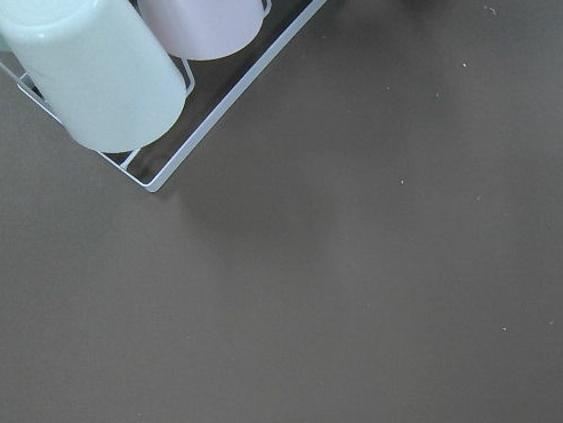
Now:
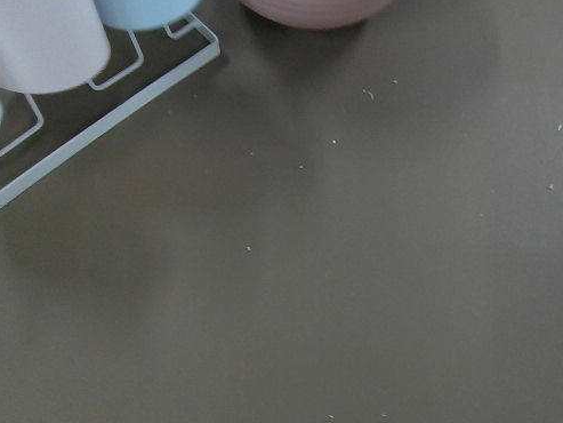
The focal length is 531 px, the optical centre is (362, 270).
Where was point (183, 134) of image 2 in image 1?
[320, 77]
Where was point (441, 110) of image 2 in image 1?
out of view
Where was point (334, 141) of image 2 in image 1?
[464, 64]
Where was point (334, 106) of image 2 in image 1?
[459, 28]
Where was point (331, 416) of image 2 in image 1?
[503, 328]
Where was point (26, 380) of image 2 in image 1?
[233, 323]
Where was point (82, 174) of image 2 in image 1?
[237, 130]
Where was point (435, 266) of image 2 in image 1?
out of view
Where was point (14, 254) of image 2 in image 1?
[195, 213]
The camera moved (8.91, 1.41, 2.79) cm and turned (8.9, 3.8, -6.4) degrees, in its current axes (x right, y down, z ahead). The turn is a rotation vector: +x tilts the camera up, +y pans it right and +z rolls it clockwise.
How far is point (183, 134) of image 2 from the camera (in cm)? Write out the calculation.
In image 1: (320, 77)
Lens distortion: small
Without the rotation = (320, 77) rotated by (-8.9, -3.8, 6.4) degrees = (303, 160)
Shift in x = 303 - 183 = 120 px
Pixels from centre = 303 - 362 = -59 px
Depth = (focal length * move right - pixels from centre * move ahead) / shift = (531 * 8.91 - (-59) * 2.79) / 120 = (4731.21 - (-164.61)) / 120 = 4895.82 / 120 = 40.8 cm
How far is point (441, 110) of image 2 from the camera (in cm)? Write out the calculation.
In image 1: out of view, so can't triangulate
Estimated depth ≈ 44.2 cm
